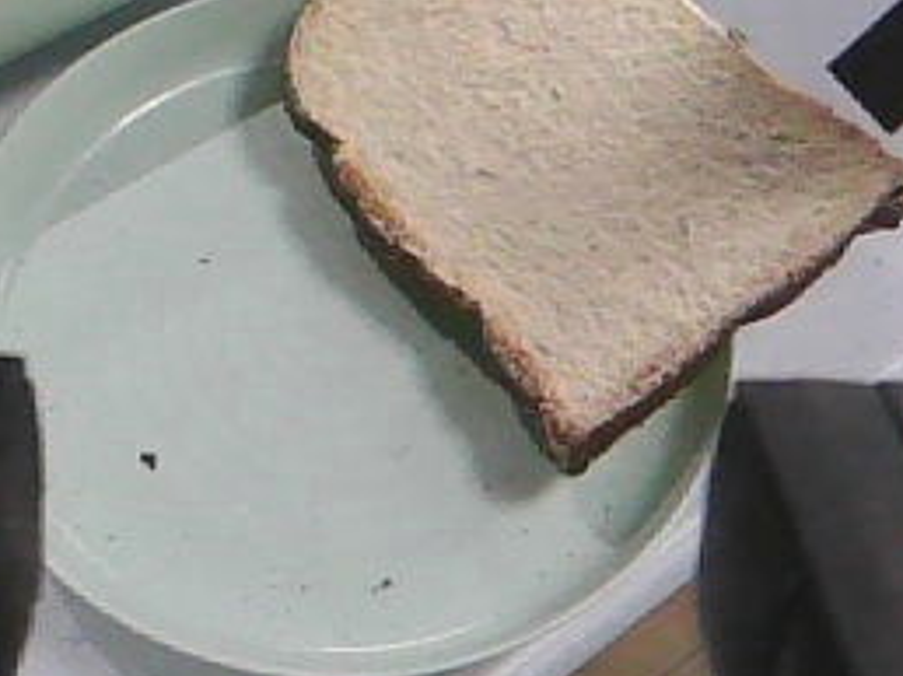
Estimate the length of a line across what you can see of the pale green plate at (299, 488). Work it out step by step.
Physical size ≈ 17.6 cm
Edges: (8, 135), (565, 615)
Size in pixels = √((565 − 8)² + (615 − 135)²) = 735 px
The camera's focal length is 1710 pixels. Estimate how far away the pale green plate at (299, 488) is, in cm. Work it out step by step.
Distance = focal length × physical size / size in pixels = 1710 × 17.6 / 735 = 40.9 cm
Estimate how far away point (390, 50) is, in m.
0.43
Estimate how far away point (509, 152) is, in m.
0.41
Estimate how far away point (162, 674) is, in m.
0.37
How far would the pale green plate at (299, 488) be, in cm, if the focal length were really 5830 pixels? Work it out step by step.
Distance = focal length × physical size / size in pixels = 5830 × 17.6 / 735 = 139.6 cm
